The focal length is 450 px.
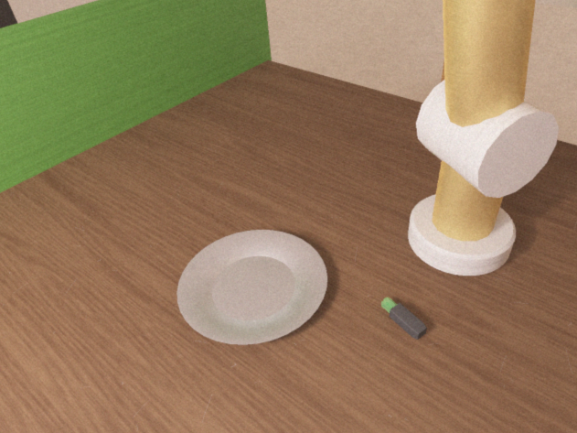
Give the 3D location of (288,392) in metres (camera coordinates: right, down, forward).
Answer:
(0.000, 0.173, 0.444)

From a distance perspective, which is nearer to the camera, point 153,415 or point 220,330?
point 153,415

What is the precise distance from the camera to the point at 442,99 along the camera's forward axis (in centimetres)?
47.4

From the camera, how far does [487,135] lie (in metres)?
0.420

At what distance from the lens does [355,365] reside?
460mm

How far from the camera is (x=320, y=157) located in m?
0.756

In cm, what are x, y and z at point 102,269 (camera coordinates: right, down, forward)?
(-24.0, 6.9, 59.4)

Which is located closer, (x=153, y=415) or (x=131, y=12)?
(x=153, y=415)

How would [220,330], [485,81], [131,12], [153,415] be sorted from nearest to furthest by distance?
[485,81], [153,415], [220,330], [131,12]

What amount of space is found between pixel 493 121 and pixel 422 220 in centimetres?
17.6

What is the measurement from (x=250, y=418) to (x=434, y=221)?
12.32 inches

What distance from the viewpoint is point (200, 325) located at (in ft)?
1.631

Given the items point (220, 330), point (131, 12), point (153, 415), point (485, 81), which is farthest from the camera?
point (131, 12)

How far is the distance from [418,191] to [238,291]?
31.0 cm

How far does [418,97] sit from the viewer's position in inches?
107.08

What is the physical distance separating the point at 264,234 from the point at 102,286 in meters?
0.212

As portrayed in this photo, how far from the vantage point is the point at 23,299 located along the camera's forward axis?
0.565 meters

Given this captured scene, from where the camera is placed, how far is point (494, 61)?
1.261ft

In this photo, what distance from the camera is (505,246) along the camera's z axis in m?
0.522

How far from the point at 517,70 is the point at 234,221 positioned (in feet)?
1.320

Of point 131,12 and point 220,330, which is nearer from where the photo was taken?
point 220,330

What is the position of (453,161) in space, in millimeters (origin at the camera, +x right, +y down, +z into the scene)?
(173, -58, 468)

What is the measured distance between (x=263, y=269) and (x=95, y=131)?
1.537ft
